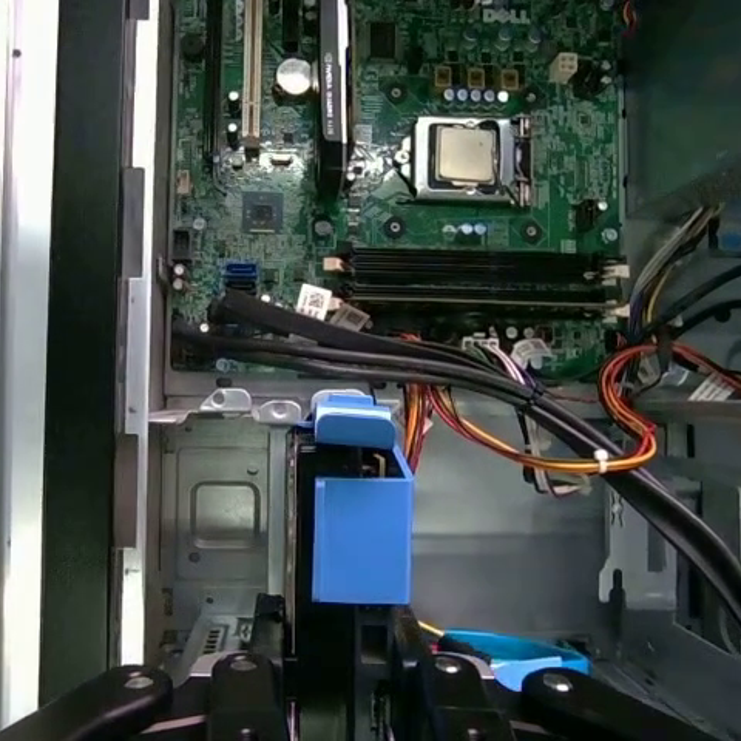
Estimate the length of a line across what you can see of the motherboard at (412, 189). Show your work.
True span ~ 24.3 cm
Endpoints: (173, 189), (619, 189)
Apparent span = 619 - 173 = 446 px
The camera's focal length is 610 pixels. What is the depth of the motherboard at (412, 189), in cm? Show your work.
Distance = focal length * true span / apparent span = 610 * 24.3 / 446 = 33.2 cm
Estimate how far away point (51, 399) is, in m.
0.164
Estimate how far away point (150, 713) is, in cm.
9.7
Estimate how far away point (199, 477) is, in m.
0.333
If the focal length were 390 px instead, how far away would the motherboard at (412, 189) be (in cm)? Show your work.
Distance = focal length * true span / apparent span = 390 * 24.3 / 446 = 21.2 cm
